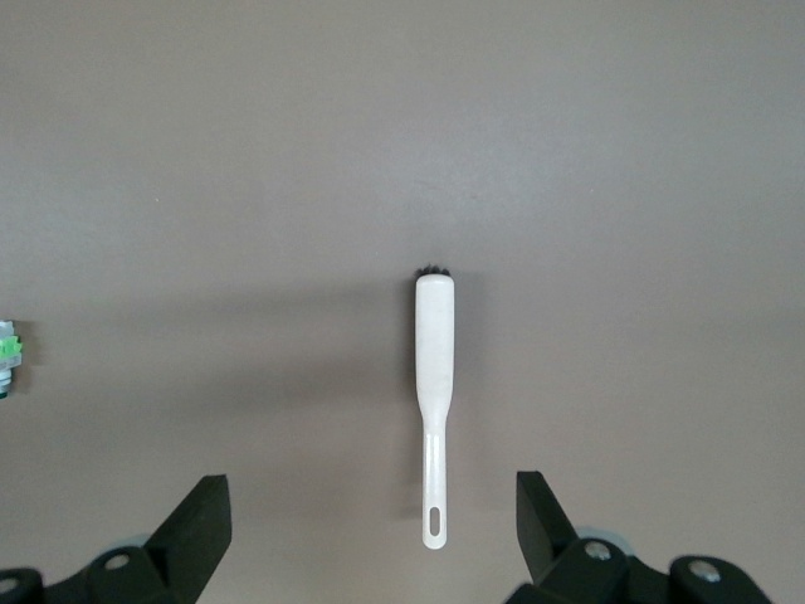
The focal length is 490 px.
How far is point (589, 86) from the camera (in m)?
0.498
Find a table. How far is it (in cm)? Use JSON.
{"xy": [371, 493], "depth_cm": 57.3}
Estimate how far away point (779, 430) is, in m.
0.561
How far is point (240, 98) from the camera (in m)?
0.498
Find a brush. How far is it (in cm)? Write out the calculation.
Position in the image: (435, 366)
Endpoints: (434, 273), (434, 549)
Apparent span = 549 - 273 = 276 px
Physical span ~ 29.5 cm
Distance from the camera = focal length * physical span / apparent span = 490 * 29.5 / 276 = 52.4 cm
